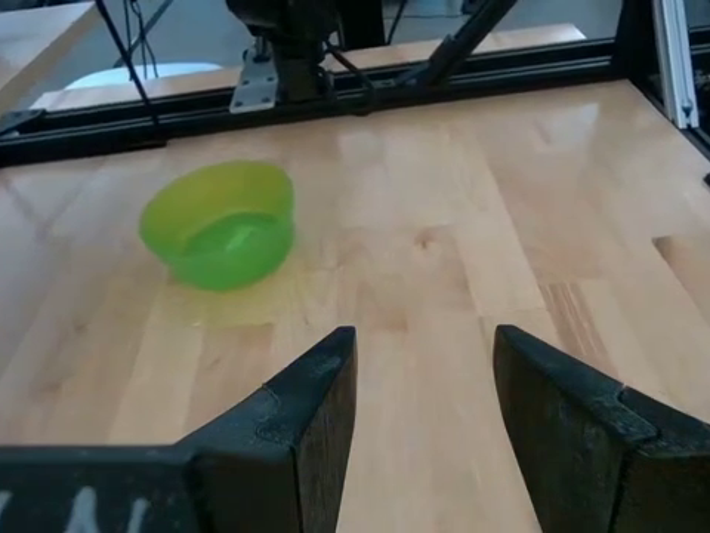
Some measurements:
Q: What depth would a depth sensor at the camera report for point column 380, row 216, in centimeters?
A: 40.4
Q: How far is point column 21, row 345 from me, looking through this camera, in centimeters?
A: 36.1
Q: Between point column 380, row 216 and point column 21, row 345, how far is it, in centimeters?
A: 28.6
Q: For point column 27, row 107 and point column 358, row 455, whose distance to the camera is larger?
A: point column 27, row 107
Q: Camera distance of point column 34, row 363, in centimeters?
A: 34.8
Q: Order point column 610, row 326 and point column 451, row 107 by distance to the camera: which is closest?
A: point column 610, row 326
